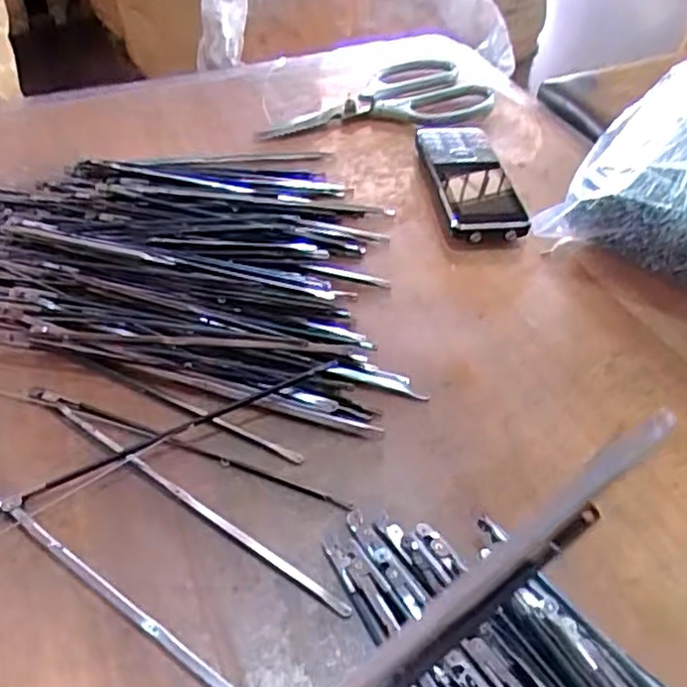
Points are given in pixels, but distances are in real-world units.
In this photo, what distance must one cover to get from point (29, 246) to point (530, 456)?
0.29 meters

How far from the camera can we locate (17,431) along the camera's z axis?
0.33 meters

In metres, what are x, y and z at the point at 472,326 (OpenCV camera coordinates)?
(0.074, -0.010, 0.396)

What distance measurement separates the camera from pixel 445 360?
37.4cm

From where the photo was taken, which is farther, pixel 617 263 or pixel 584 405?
pixel 617 263

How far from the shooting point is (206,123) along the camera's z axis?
53.1 centimetres

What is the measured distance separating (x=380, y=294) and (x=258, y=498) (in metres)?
0.15

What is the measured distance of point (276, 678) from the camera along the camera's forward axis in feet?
0.85

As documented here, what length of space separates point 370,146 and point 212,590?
357 millimetres

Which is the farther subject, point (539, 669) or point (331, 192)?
point (331, 192)

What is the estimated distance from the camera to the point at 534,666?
247 mm

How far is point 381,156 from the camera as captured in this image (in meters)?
0.51

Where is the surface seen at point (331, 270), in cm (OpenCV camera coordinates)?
(-0.7, -4.4, 41.3)

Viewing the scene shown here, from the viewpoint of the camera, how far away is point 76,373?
0.35 m

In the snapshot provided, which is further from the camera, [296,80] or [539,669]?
[296,80]

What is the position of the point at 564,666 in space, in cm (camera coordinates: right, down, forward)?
(7.9, 11.5, 24.5)

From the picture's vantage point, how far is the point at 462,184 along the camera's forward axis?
47.0 centimetres

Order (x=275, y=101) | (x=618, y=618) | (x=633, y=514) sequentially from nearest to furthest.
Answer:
(x=618, y=618) < (x=633, y=514) < (x=275, y=101)

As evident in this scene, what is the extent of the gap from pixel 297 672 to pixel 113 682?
0.224ft

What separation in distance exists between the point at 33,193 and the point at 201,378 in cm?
19.3

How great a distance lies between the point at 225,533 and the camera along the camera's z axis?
0.961 ft

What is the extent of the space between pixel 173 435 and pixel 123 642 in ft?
0.31

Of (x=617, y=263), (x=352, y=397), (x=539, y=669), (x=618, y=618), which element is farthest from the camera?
(x=617, y=263)
